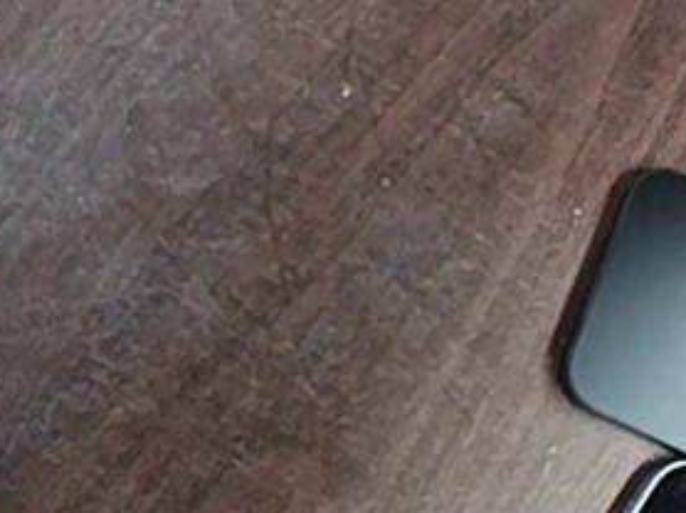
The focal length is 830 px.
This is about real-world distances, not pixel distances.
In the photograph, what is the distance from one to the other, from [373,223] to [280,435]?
60 millimetres

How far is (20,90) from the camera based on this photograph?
230mm

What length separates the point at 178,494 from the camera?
0.21 meters

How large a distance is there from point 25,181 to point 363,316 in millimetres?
103

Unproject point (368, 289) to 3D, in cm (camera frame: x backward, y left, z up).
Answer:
(-21.6, -0.7, -0.9)

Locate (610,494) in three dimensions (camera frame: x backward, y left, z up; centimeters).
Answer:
(-20.4, -7.1, -6.1)

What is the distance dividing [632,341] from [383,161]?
0.267ft

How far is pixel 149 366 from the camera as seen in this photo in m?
0.21

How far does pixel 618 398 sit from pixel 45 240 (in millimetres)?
159

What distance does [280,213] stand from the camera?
220 millimetres

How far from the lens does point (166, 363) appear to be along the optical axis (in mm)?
213

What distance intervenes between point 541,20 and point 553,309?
0.09 metres

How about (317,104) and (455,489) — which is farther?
(317,104)

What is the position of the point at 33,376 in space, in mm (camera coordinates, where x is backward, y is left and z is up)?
(-213, 84, -30)

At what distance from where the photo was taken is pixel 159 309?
0.708 ft

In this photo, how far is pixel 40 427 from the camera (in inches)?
8.26

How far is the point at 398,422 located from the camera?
0.21 m

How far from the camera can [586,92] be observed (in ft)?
0.74

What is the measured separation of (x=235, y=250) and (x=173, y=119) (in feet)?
0.14

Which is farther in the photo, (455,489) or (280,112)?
(280,112)
